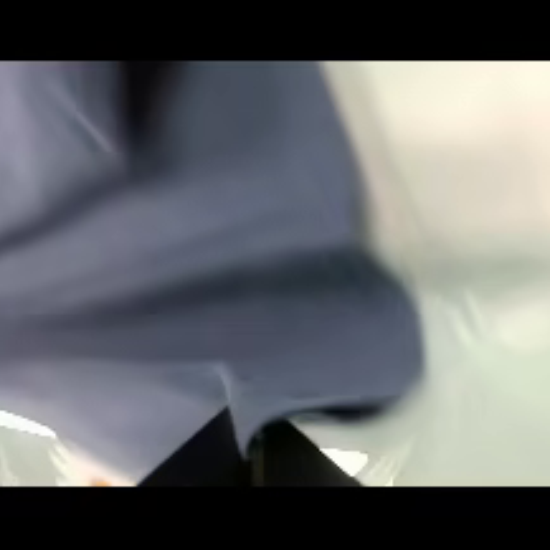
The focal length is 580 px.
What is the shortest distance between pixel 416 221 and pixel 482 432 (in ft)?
0.253

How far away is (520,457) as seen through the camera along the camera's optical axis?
0.640ft

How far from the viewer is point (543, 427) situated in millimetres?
186

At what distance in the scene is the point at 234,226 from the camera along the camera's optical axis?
23.6 centimetres

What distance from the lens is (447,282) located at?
7.49 inches

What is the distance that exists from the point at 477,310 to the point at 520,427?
41 mm

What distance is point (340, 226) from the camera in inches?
8.19

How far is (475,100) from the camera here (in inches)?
6.56

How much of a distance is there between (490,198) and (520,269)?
23mm

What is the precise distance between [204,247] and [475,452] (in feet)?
0.434

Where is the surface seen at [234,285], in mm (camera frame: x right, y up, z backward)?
(-17, -4, -248)

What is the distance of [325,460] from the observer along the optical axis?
5.65 inches

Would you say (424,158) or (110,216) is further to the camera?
(110,216)

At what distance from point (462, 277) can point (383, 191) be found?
3.7 centimetres

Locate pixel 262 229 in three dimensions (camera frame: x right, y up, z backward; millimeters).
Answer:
(-5, 18, -229)

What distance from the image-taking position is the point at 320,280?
223 millimetres

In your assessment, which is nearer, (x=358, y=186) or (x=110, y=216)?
(x=358, y=186)

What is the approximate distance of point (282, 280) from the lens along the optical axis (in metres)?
0.233

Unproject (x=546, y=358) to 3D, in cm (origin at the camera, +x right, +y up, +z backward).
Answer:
(8.1, -2.5, -17.8)

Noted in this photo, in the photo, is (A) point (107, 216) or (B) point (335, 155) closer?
(B) point (335, 155)
